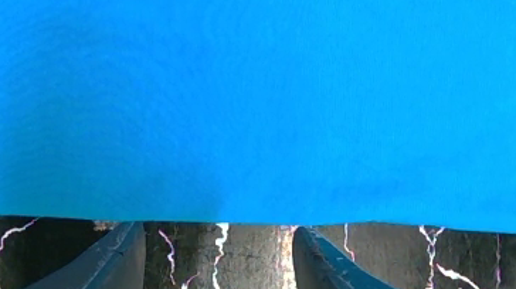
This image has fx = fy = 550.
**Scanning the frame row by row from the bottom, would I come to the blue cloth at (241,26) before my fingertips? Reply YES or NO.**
NO.

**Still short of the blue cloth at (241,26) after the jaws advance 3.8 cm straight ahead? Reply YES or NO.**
YES.

